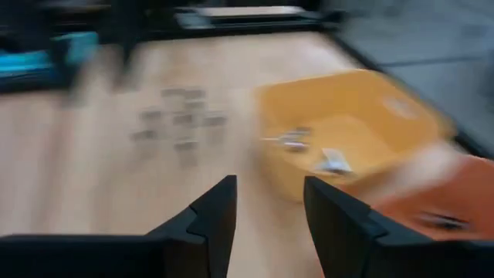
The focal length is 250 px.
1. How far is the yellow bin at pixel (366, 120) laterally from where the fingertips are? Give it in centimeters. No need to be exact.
17 right
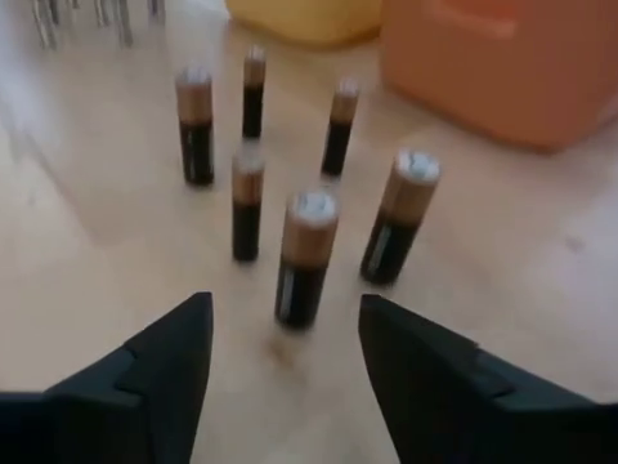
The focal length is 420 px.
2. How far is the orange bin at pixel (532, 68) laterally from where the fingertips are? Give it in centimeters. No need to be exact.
11 right
